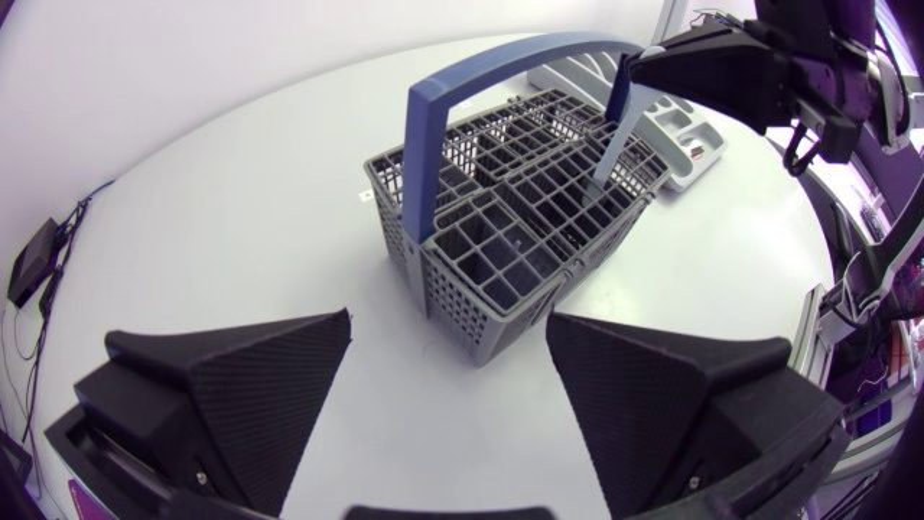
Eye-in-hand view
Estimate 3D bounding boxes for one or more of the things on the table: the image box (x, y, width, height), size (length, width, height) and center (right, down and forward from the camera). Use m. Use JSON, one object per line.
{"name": "gray dishwasher cutlery basket", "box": [365, 33, 302, 332], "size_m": [0.214, 0.149, 0.217], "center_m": [0.050, -0.055, 0.230]}

